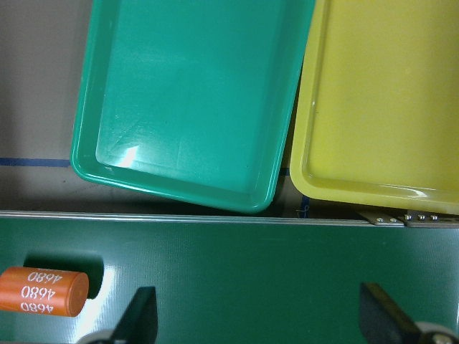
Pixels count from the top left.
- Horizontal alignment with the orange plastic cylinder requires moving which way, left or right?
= left
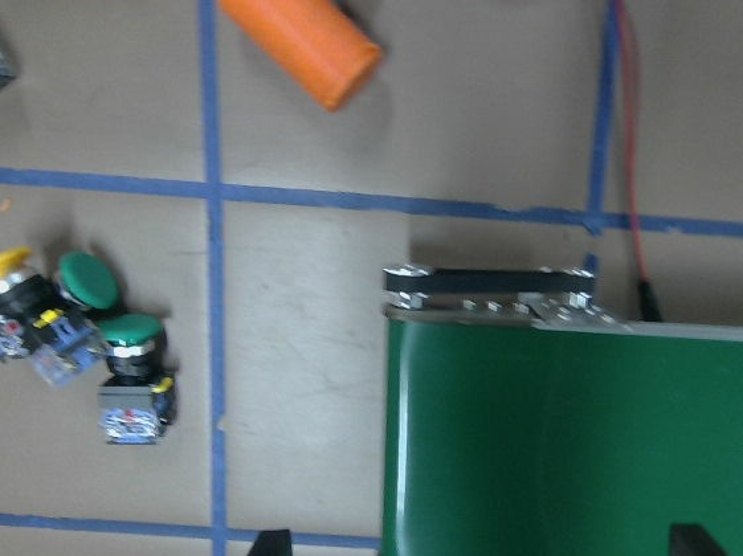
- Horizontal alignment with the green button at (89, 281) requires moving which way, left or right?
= left
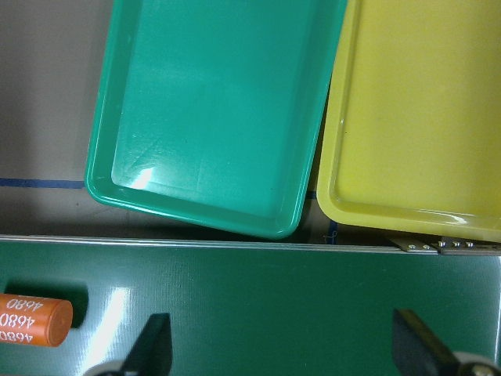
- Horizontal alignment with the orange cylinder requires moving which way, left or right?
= left
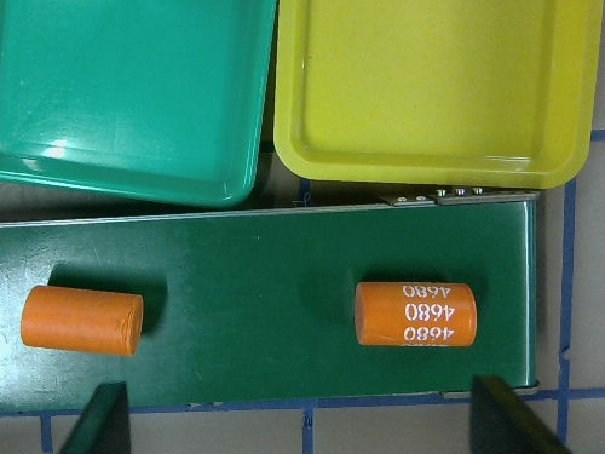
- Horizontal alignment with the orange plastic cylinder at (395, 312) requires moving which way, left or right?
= right
